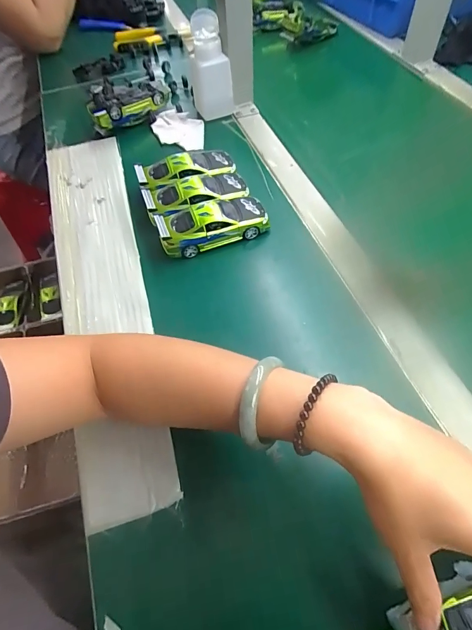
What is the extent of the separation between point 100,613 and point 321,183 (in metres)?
0.551

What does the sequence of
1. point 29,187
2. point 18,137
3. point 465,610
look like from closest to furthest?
point 465,610, point 18,137, point 29,187

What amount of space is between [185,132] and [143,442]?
1.506 feet

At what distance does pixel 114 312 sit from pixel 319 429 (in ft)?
0.925

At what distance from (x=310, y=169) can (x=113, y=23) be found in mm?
658

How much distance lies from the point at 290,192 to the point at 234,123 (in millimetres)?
184

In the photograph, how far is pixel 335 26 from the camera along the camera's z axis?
2.419 feet

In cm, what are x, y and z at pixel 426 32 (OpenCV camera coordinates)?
(32.2, -47.7, 62.3)

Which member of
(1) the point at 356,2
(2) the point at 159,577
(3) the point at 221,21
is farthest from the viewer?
(1) the point at 356,2

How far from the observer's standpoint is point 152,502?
0.294 meters

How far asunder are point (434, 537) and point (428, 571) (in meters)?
0.029

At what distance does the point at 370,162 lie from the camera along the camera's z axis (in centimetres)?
54.1

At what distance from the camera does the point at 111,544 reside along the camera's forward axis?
0.926ft

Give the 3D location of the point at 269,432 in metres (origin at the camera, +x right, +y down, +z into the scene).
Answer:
(0.021, 0.075, 0.234)

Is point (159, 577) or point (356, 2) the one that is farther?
point (356, 2)

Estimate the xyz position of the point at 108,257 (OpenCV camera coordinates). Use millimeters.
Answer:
(-151, -68, 437)

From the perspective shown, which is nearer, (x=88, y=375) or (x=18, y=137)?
(x=88, y=375)

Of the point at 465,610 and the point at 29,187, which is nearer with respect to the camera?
the point at 465,610

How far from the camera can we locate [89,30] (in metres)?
0.867

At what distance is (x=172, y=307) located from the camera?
42.4 centimetres

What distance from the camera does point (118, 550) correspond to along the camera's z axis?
28.1 centimetres

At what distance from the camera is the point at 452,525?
19.1 cm

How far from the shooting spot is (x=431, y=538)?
19.8 cm
